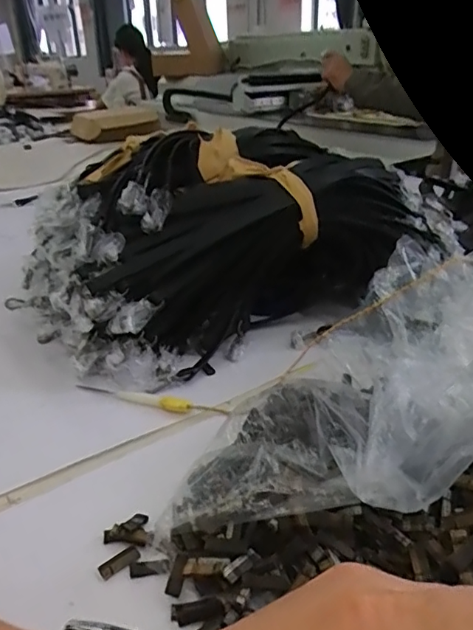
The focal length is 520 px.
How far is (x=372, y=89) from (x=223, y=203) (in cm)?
93.7

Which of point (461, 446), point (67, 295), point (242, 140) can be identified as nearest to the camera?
point (461, 446)

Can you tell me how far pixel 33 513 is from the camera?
0.411 metres

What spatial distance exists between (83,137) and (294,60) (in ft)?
3.180

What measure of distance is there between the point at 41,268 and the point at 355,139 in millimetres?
1346

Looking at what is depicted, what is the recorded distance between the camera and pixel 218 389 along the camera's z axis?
57.4cm

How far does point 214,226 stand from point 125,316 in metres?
0.151

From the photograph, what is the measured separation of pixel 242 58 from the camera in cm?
219.9

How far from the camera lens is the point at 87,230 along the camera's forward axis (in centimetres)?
57.7

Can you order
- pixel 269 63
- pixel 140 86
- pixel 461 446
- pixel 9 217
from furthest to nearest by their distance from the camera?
pixel 140 86
pixel 269 63
pixel 9 217
pixel 461 446

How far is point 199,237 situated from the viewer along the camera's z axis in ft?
1.970

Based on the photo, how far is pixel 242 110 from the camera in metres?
1.736

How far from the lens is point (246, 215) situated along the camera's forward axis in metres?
0.606

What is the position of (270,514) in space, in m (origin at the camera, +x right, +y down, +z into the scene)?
(0.023, 0.135, 0.349)

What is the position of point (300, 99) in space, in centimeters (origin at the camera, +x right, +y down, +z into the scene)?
(22.6, -75.8, 182.3)

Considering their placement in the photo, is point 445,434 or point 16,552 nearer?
point 445,434

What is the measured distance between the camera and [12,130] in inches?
81.13

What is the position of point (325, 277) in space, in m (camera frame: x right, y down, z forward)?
(0.121, -0.051, 0.710)

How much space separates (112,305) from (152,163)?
20.1cm

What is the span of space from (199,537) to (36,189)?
1.175 metres

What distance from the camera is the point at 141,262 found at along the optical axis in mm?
582

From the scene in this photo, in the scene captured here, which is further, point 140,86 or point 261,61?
point 140,86

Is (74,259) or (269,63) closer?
(74,259)
